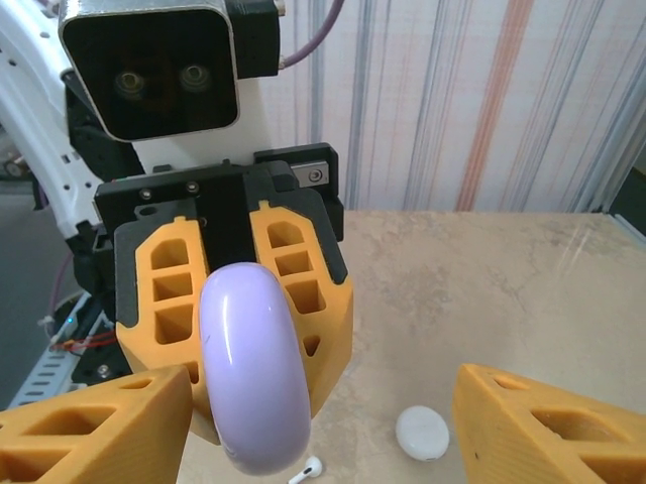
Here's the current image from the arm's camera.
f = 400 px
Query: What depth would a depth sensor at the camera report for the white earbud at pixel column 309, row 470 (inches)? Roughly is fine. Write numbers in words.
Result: Fourteen inches.
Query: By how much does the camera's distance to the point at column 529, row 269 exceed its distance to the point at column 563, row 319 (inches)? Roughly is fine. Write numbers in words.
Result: Three inches.
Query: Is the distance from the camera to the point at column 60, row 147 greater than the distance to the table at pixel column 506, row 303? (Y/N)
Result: N.
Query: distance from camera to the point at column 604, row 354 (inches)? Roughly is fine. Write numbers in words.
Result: Eighteen inches.
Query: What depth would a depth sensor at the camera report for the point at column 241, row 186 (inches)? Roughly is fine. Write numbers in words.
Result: Six inches.
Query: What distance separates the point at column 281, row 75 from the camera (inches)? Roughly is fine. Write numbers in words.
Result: Twenty-five inches.
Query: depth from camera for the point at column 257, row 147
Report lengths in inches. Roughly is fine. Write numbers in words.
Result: Six inches.
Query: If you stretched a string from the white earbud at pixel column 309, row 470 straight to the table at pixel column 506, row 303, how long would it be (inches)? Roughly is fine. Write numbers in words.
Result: Thirteen inches.
